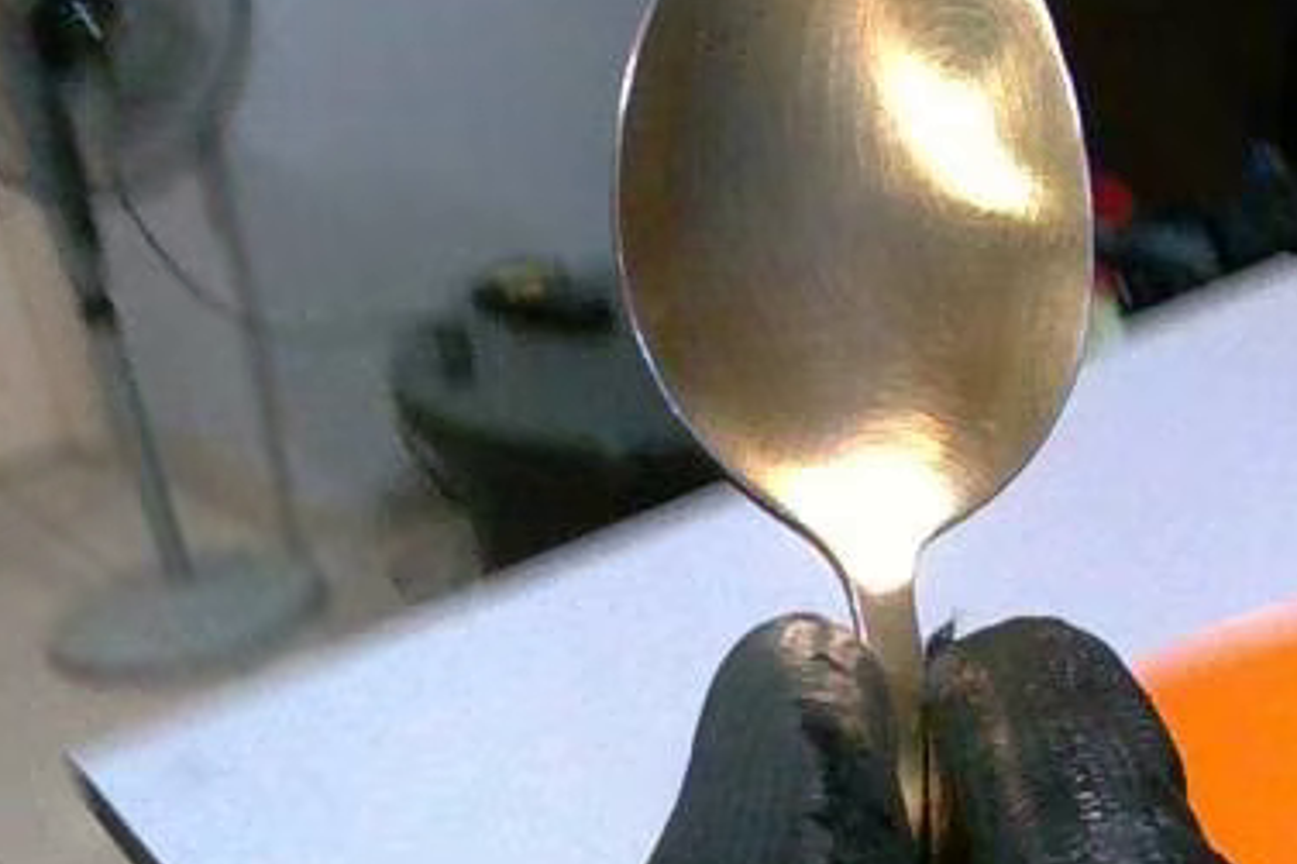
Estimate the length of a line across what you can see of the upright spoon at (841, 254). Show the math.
Actual span ≈ 4.1 cm
Endpoints: (617, 254), (1092, 254)
Span in the image = 1092 - 617 = 475 px
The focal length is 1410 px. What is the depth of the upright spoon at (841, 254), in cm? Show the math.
Depth = focal length · actual span / span in the image = 1410 · 4.1 / 475 = 12.2 cm
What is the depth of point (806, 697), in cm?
8.5
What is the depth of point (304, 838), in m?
0.38
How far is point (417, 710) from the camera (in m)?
0.43
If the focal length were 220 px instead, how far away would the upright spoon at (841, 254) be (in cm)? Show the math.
Depth = focal length · actual span / span in the image = 220 · 4.1 / 475 = 1.9 cm
